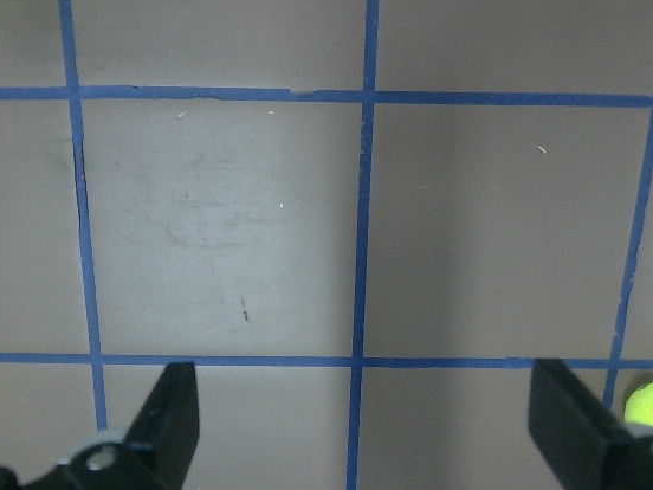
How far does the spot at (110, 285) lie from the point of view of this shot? roughly 48.9 cm
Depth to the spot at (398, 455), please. roughly 54.1 cm
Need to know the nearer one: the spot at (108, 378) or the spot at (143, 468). the spot at (143, 468)
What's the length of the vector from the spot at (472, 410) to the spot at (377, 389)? roughly 9.4 cm
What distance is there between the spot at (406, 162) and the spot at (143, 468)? roughly 39.5 cm
